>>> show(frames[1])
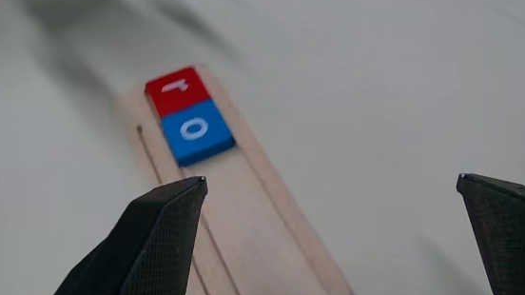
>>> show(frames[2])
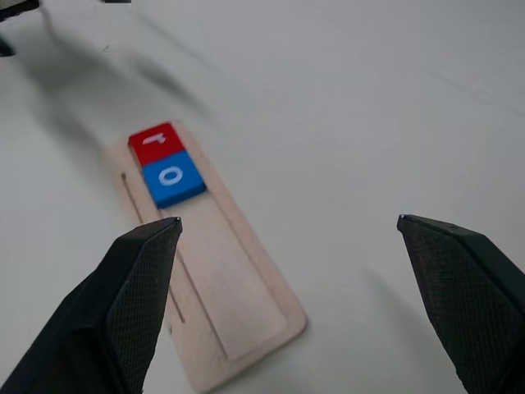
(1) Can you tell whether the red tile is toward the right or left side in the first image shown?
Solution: left
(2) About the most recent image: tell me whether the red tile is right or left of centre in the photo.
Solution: left
